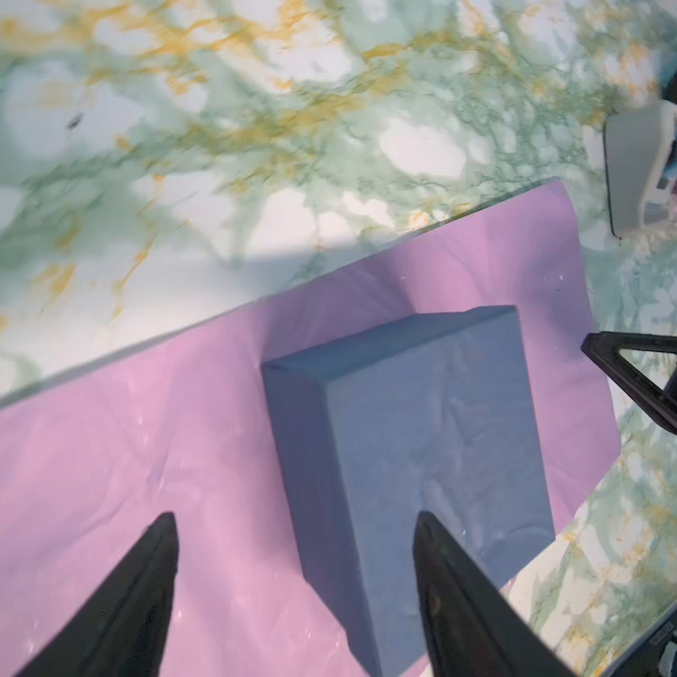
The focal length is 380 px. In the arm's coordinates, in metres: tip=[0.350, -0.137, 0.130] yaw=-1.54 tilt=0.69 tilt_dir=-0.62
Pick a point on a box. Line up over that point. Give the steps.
Box: at (421, 422)
Spot straight below the gripper: (188, 432)
Gap right in the picture ≈ 0.090 m
Gap up in the picture ≈ 0.009 m
Picture right, in the arm's axes = (cos(yaw), sin(yaw)) = (cos(-1.54), sin(-1.54)) = (0.031, -1.000)
Picture up, in the arm's axes = (-sin(yaw), cos(yaw)) = (1.000, 0.031)
Move = gap right * picture right + gap up * picture up = 0.090 * (0.031, -1.000) + 0.009 * (1.000, 0.031) = (0.012, -0.090) m
New position = tip + move = (0.350, -0.137) + (0.012, -0.090) = (0.362, -0.227) m
Length of the move = sqrt(0.012^2 + (-0.090)^2) = 0.091 m
Lined up already (within 0.02 m)? 0.091 >= 0.02, so no
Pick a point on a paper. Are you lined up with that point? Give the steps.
Paper: at (23, 498)
Spot straight below the gripper: (188, 432)
Gap right in the picture ≈ -0.072 m
Gap up in the picture ≈ -0.020 m
Picture right, in the arm's axes = (cos(yaw), sin(yaw)) = (cos(-1.54), sin(-1.54)) = (0.031, -1.000)
Picture up, in the arm's axes = (-sin(yaw), cos(yaw)) = (1.000, 0.031)
Move = gap right * picture right + gap up * picture up = -0.072 * (0.031, -1.000) + (-0.020) * (1.000, 0.031) = (-0.022, 0.071) m
New position = tip + move = (0.350, -0.137) + (-0.022, 0.071) = (0.328, -0.066) m
Length of the move = sqrt((-0.022)^2 + 0.071^2) = 0.074 m
Lined up (within 0.02 m)? 0.074 >= 0.02, so no
